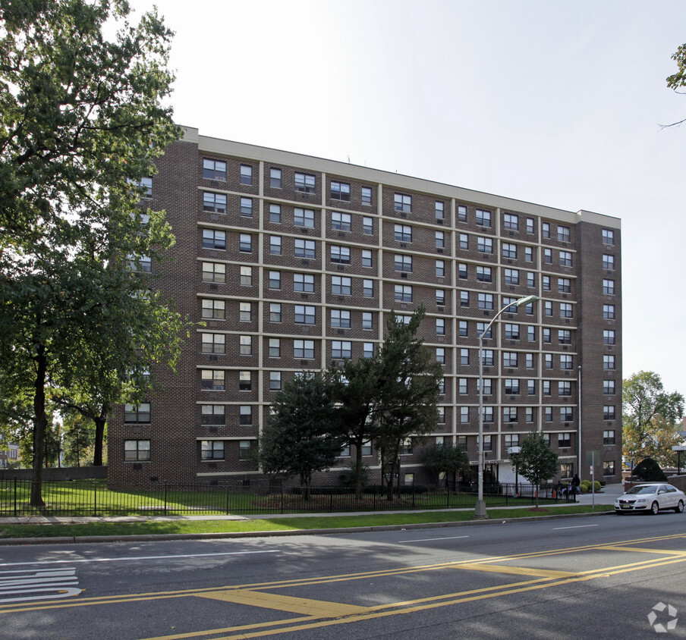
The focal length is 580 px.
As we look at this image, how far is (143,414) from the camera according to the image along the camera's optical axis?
122 feet

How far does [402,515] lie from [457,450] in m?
20.9

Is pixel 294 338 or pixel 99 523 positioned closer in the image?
pixel 99 523

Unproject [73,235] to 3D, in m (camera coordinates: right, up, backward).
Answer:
(-8.99, 2.82, -19.41)

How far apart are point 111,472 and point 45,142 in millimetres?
22560

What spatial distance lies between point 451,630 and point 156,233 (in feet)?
64.7

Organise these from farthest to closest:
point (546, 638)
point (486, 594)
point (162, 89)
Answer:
1. point (162, 89)
2. point (486, 594)
3. point (546, 638)

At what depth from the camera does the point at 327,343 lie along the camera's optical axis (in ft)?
146

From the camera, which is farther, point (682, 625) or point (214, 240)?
point (214, 240)

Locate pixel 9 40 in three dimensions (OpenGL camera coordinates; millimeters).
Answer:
(-11317, 9489, -19766)

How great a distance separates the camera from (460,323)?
5109 centimetres

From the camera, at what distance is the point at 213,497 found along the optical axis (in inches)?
1179

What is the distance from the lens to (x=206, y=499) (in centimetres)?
2823

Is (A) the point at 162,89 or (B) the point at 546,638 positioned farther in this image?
(A) the point at 162,89

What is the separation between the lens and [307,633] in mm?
7297

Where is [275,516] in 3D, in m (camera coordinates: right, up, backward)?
(-2.66, -7.77, -23.08)

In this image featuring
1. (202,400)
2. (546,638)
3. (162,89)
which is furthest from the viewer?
(202,400)

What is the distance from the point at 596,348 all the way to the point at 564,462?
11.9 meters

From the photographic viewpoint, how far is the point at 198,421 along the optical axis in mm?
39562

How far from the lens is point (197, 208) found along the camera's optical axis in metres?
40.4

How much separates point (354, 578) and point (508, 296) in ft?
152

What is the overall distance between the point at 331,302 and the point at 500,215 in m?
19.8

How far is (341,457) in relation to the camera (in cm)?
4281
